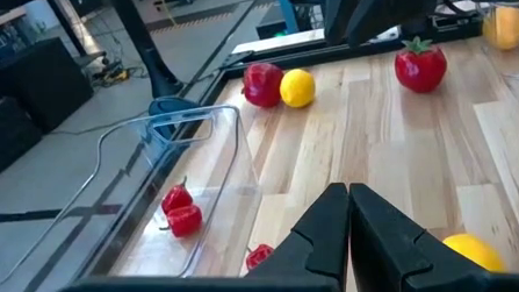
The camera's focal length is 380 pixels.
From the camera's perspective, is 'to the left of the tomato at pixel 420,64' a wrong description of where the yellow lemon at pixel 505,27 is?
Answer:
yes
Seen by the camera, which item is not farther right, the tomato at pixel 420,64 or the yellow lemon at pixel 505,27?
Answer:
the tomato
